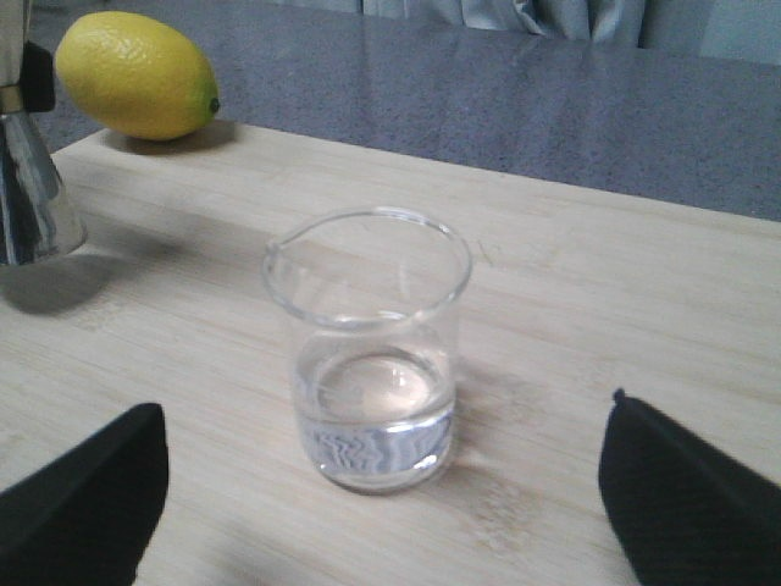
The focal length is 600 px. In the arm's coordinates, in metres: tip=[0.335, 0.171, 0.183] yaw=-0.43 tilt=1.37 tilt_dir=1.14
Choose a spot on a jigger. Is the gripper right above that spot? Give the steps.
Jigger: at (42, 226)
Where the gripper would land: (406, 565)
Offset right in the image ≈ -0.121 m
Offset up in the image ≈ 0.107 m
Image right, in the arm's axes = (cos(yaw), sin(yaw)) = (cos(-0.43), sin(-0.43)) = (0.909, -0.417)
Image up, in the arm's axes = (-sin(yaw), cos(yaw)) = (0.417, 0.909)
Move = offset right * image right + offset up * image up = -0.121 * (0.909, -0.417) + 0.107 * (0.417, 0.909) = (-0.065, 0.148) m
Target = tip + move = (0.335, 0.171) + (-0.065, 0.148) = (0.270, 0.319) m
Distance to move = sqrt((-0.065)^2 + 0.148^2) = 0.162 m
Lined up (within 0.02 m)? 0.162 >= 0.02, so no
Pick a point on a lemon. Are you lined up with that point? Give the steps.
Lemon: at (131, 72)
Where the gripper would land: (406, 565)
Offset right in the image ≈ -0.126 m
Offset up in the image ≈ 0.231 m
Image right, in the arm's axes = (cos(yaw), sin(yaw)) = (cos(-0.43), sin(-0.43)) = (0.909, -0.417)
Image up, in the arm's axes = (-sin(yaw), cos(yaw)) = (0.417, 0.909)
Move = offset right * image right + offset up * image up = -0.126 * (0.909, -0.417) + 0.231 * (0.417, 0.909) = (-0.018, 0.263) m
Target = tip + move = (0.335, 0.171) + (-0.018, 0.263) = (0.317, 0.434) m
Distance to move = sqrt((-0.018)^2 + 0.263^2) = 0.264 m
Lined up (within 0.02 m)? 0.264 >= 0.02, so no
